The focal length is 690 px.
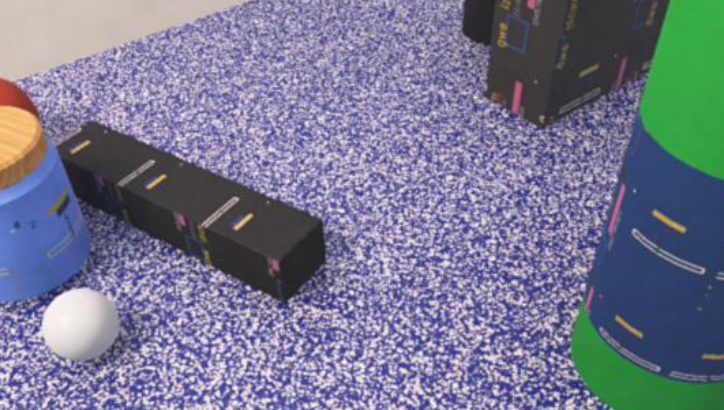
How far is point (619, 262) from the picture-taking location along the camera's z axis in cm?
31.2

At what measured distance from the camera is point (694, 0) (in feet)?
0.777

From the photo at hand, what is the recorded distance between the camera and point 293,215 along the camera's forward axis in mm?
419

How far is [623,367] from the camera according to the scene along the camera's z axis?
33.5cm

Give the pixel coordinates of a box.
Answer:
[195, 210]

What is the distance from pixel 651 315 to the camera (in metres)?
0.306

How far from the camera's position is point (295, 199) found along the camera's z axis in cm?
48.9

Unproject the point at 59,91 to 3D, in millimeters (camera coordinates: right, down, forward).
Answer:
(-268, -100, 607)

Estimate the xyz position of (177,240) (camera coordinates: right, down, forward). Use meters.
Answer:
(-0.120, 0.023, 0.444)

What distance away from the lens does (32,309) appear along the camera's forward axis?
415mm

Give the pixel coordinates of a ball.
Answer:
[81,324]

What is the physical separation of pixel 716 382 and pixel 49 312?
0.337m

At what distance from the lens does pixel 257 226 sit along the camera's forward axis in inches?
16.22
